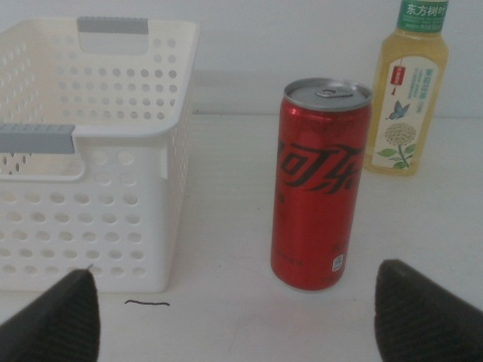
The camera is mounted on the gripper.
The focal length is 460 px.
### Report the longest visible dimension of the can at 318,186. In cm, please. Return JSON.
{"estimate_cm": 15.1}

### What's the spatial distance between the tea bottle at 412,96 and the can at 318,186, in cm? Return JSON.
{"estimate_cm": 20.5}

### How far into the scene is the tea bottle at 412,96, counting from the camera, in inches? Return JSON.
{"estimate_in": 16.9}

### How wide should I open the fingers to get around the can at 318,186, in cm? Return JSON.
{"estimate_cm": 5.2}

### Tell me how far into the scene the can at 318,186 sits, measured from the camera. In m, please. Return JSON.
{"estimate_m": 0.286}

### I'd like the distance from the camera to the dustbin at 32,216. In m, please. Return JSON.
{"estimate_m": 0.284}

